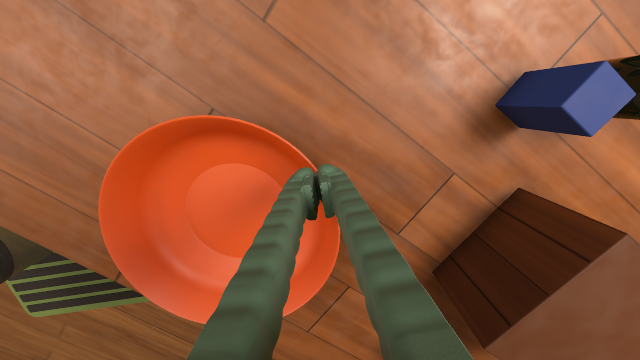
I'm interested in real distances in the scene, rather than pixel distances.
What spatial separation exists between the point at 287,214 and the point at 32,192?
0.426 metres

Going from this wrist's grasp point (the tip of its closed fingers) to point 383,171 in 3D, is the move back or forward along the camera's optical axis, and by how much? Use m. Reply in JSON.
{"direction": "forward", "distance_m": 0.104}

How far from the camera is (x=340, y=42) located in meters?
0.287

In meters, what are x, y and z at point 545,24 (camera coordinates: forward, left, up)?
(0.285, -0.266, 0.183)

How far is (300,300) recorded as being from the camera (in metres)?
0.323

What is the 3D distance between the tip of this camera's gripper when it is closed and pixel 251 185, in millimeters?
136

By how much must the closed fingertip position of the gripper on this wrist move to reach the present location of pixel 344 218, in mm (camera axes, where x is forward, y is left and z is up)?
(-91, -16, -15)

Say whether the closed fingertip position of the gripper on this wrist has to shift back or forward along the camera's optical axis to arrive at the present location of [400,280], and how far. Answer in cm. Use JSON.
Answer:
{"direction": "back", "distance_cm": 14.7}

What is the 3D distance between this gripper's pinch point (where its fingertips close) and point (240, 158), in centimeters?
13.7

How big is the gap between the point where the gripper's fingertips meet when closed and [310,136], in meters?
0.109

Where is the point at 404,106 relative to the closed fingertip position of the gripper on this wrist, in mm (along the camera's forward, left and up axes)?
(77, -111, 102)

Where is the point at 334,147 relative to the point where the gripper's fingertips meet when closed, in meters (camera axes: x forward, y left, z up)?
(0.092, -0.021, 0.051)

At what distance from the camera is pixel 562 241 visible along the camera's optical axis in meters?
0.265

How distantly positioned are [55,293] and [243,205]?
0.892 meters

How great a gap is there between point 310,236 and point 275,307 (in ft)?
0.804

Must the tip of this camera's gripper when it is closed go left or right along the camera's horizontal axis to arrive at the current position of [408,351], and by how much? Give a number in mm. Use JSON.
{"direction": "right", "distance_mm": 25}

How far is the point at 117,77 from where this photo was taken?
0.968 ft

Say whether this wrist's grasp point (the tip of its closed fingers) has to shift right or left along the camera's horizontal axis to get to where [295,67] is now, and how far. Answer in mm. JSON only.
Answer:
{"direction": "left", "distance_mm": 28}

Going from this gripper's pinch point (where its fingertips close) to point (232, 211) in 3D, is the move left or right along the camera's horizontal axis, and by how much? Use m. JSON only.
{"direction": "left", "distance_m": 0.123}

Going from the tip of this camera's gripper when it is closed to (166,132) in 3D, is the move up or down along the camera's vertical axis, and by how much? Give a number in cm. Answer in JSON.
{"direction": "up", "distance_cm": 5.8}
